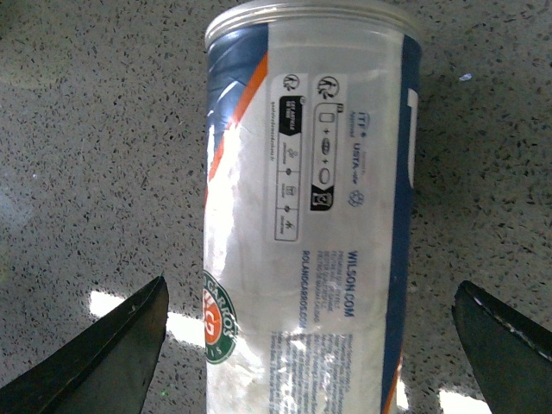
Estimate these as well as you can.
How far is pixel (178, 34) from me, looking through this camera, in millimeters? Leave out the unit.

181

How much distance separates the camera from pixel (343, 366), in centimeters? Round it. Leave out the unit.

10

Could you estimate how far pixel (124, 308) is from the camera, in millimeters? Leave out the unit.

82

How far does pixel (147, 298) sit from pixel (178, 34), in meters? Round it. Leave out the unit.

0.15

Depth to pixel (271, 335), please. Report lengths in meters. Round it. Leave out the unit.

0.10

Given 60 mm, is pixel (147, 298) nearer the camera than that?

No.

